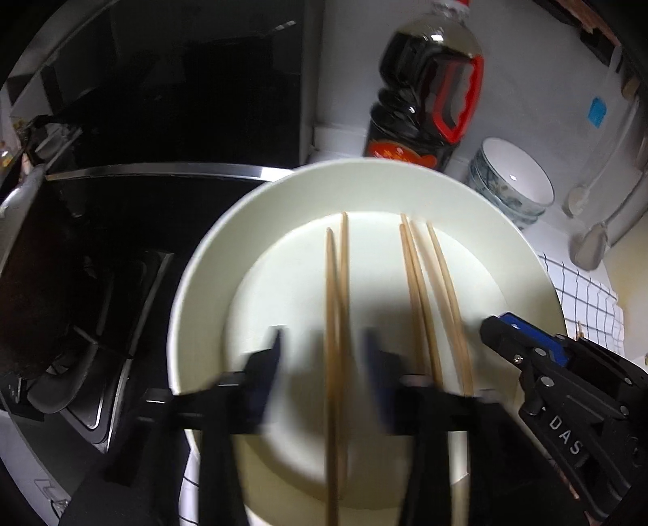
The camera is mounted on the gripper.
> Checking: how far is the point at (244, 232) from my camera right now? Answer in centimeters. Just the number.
17.2
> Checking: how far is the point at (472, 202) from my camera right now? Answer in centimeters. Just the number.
19.6
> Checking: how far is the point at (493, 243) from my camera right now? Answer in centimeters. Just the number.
19.9
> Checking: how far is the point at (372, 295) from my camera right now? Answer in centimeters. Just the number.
19.6
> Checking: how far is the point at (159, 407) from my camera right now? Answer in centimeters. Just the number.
6.2
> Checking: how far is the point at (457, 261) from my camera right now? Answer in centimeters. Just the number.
21.9
